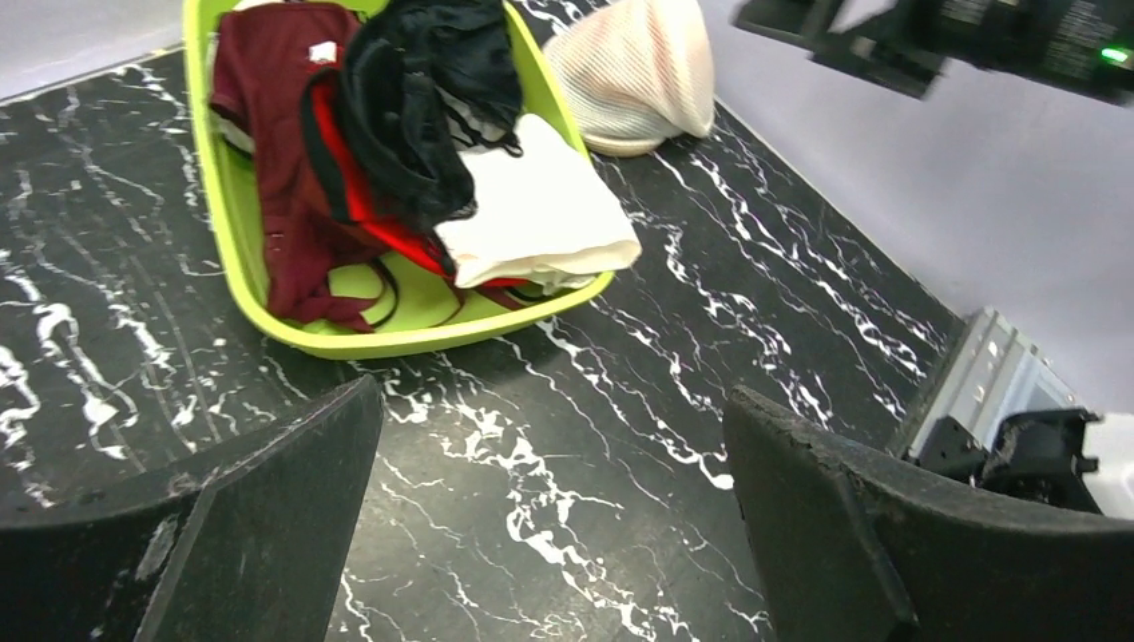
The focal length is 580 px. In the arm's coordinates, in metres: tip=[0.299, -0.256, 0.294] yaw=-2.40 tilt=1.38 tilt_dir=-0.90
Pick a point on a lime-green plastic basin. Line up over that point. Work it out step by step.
Lime-green plastic basin: at (411, 335)
Where the gripper would land: (416, 544)
Error right in the picture ≈ -0.026 m
Error up in the picture ≈ 0.112 m
Picture right, in the arm's axes = (cos(yaw), sin(yaw)) = (cos(-2.40), sin(-2.40)) = (-0.737, -0.675)
Picture up, in the arm's axes = (-sin(yaw), cos(yaw)) = (0.675, -0.737)
Move = error right × picture right + error up × picture up = -0.026 × (-0.737, -0.675) + 0.112 × (0.675, -0.737) = (0.095, -0.065) m
Target = tip + move = (0.299, -0.256) + (0.095, -0.065) = (0.394, -0.321) m
Length of the move = √(0.095² + (-0.065)²) = 0.115 m
Lined up to begin with (within 0.02 m)? 0.115 ≥ 0.02, so no
